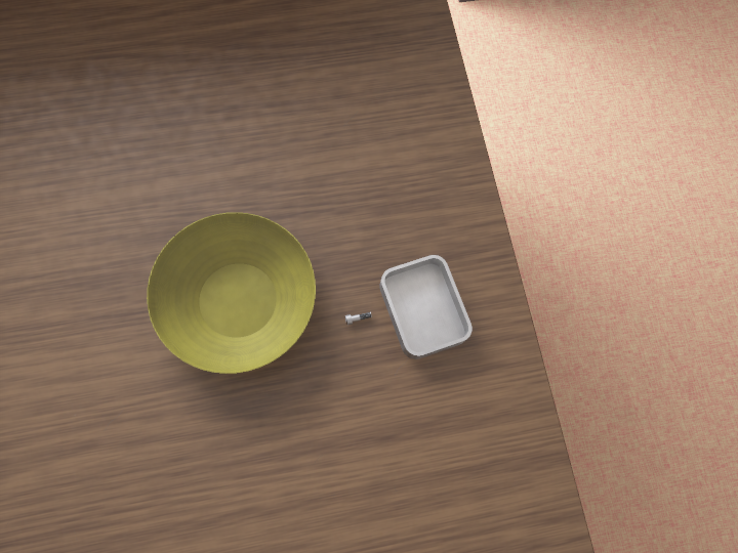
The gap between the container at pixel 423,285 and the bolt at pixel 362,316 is 2 cm.
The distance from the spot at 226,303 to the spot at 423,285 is 25 cm.
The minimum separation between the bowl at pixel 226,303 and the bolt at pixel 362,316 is 5 cm.
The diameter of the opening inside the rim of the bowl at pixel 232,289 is 20 cm.
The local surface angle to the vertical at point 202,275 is 58 deg.
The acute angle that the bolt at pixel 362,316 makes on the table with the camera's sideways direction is 14 deg.
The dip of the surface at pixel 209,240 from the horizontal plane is 42 deg.
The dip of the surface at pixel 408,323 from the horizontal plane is 0 deg.
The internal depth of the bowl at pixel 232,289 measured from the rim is 5 cm.
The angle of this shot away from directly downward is 16 deg.
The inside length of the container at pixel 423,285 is 11 cm.
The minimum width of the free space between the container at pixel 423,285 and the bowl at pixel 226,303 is 9 cm.
